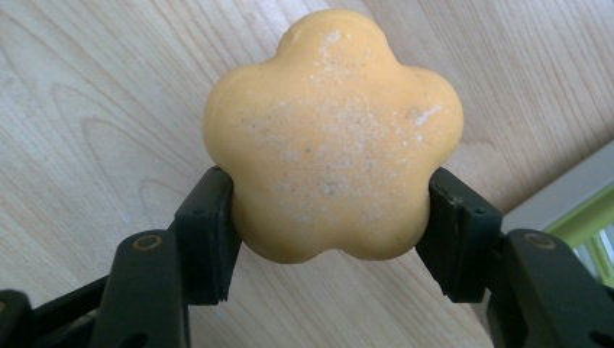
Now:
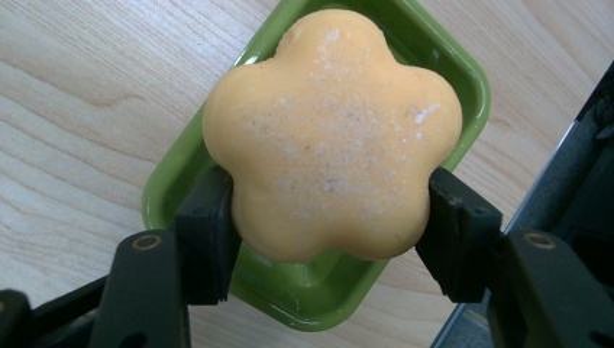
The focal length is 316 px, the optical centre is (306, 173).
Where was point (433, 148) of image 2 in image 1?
moved
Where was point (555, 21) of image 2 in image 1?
out of view
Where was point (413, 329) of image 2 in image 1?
out of view
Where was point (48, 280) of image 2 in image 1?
[352, 276]
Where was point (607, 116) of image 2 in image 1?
out of view
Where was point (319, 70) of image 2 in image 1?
moved
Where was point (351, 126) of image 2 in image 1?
moved
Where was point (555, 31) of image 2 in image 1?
out of view
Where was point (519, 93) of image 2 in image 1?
out of view
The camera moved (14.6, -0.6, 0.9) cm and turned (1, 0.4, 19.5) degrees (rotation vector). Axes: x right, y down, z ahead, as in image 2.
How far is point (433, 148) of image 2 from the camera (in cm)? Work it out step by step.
Same point in image 1: it moved, so can't triangulate
Depth by eye ≈ 7.4 cm
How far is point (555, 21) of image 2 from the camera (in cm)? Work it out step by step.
Same point in image 1: out of view, so can't triangulate
Depth by eye ≈ 17.4 cm
